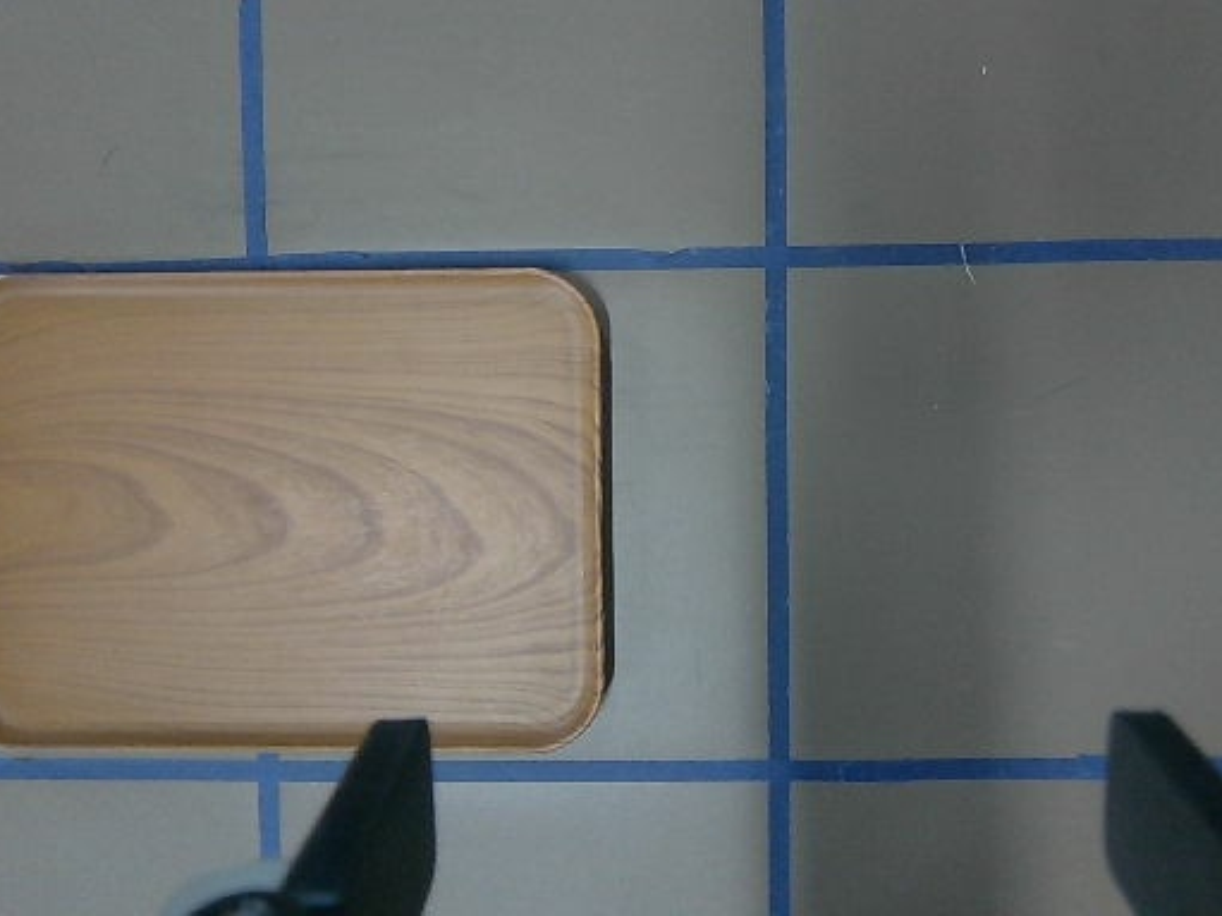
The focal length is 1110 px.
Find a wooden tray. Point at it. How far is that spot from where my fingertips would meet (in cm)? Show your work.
Where the fingertips would meet: at (762, 743), depth ≈ 16.0 cm
Wooden tray: at (264, 508), depth ≈ 52.3 cm
Ahead = object depth − fingertip depth = 52.3 − 16.0 = 36.3 cm
Right of the fingertips ≈ -20.6 cm
Down from the fingertips ≈ 1.9 cm
Distance = √(ahead² + right² + down²) = √(36.3² + (-20.6)² + 1.9²) = 41.8 cm
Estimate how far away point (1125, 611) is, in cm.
51.3
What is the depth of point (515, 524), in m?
0.519
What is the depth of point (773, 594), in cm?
51.8
